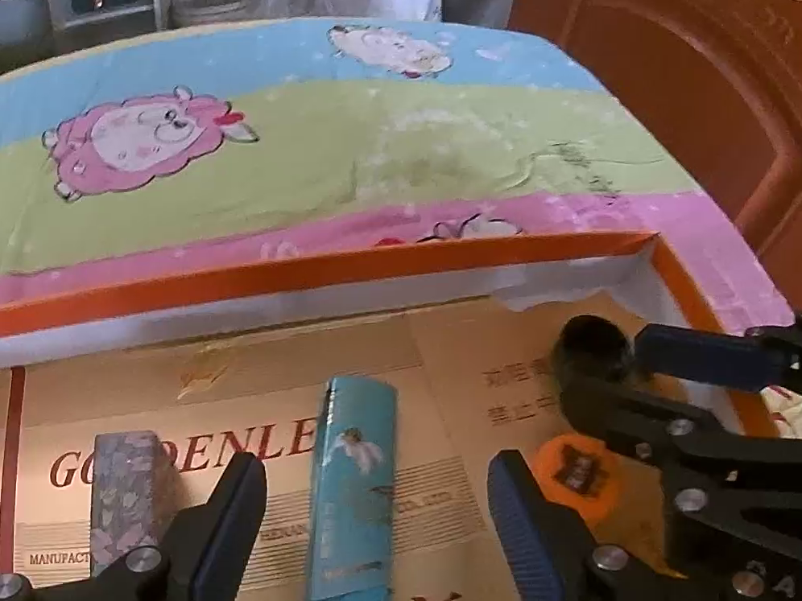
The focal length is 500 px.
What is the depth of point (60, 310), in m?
0.134
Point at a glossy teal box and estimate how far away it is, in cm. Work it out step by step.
Location: (349, 518)
Endpoints: (309, 514), (393, 519)
Apparent span = sqrt((393 - 309)^2 + (519 - 514)^2) = 84 px
True span ≈ 2.2 cm
Depth = focal length * true span / apparent span = 500 * 2.2 / 84 = 13.1 cm
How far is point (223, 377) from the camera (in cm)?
15.5
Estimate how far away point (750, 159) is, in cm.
43.1
